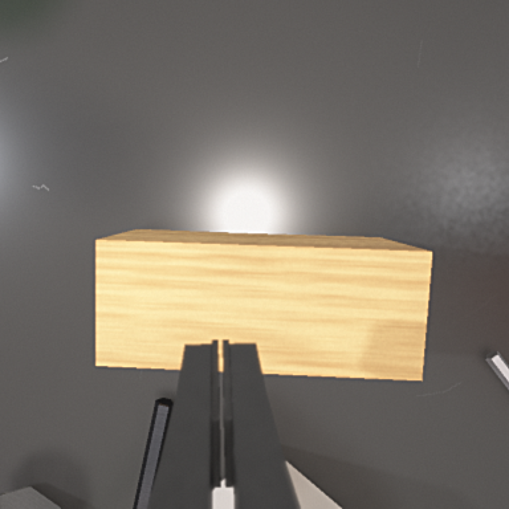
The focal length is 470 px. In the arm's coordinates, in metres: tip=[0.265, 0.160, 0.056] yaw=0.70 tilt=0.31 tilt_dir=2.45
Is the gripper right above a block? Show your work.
Block: at (264, 301)
Spot straight below the gripper: (228, 314)
Error right in the image: about 0.010 m
Error up in the image: about 0.003 m
Image right, in the arm's axes = (cos(yaw), sin(yaw)) = (cos(0.70), sin(0.70)) = (0.765, 0.644)
Image up, in the arm's axes = (-sin(yaw), cos(yaw)) = (-0.644, 0.765)
Move = error right * image right + error up * image up = 0.010 * (0.765, 0.644) + 0.003 * (-0.644, 0.765) = (0.006, 0.009) m
Target = tip + move = (0.265, 0.160) + (0.006, 0.009) = (0.271, 0.169) m
Length of the move = sqrt(0.006^2 + 0.009^2) = 0.011 m
Lined up (within 0.02 m)? 0.011 < 0.02, so yes
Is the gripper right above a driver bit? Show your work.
Driver bit: at (153, 451)
Spot straight below the gripper: (228, 314)
Error right in the image: about -0.033 m
Error up in the image: about -0.067 m
Image right, in the arm's axes = (cos(yaw), sin(yaw)) = (cos(0.70), sin(0.70)) = (0.765, 0.644)
Image up, in the arm's axes = (-sin(yaw), cos(yaw)) = (-0.644, 0.765)
Move = error right * image right + error up * image up = -0.033 * (0.765, 0.644) + (-0.067) * (-0.644, 0.765) = (0.018, -0.073) m
Target = tip + move = (0.265, 0.160) + (0.018, -0.073) = (0.283, 0.087) m
Length of the move = sqrt(0.018^2 + (-0.073)^2) = 0.075 m
Lined up (within 0.02 m)? 0.075 >= 0.02, so no
